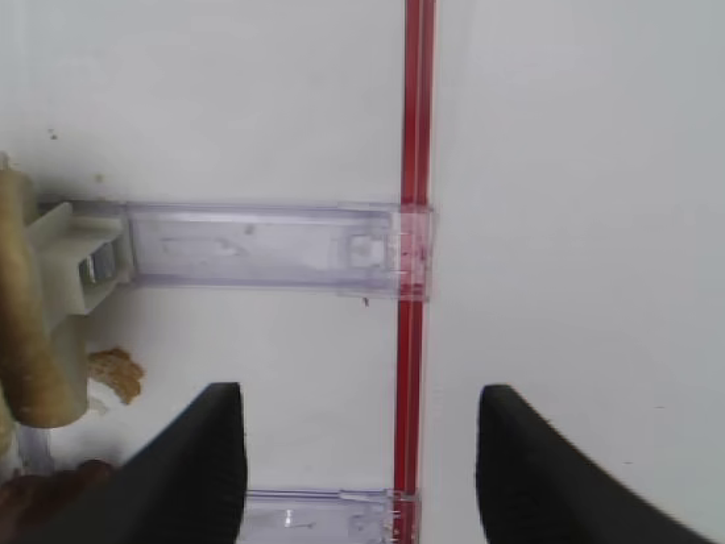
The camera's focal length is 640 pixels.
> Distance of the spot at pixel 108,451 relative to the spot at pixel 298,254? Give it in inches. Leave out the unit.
5.1
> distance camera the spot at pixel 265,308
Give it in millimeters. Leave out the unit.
259
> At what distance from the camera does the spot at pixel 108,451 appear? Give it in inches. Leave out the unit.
11.4
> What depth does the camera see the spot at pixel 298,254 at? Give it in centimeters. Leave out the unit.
25.0
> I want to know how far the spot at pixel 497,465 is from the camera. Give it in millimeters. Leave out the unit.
105
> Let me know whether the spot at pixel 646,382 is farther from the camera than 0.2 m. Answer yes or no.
Yes.
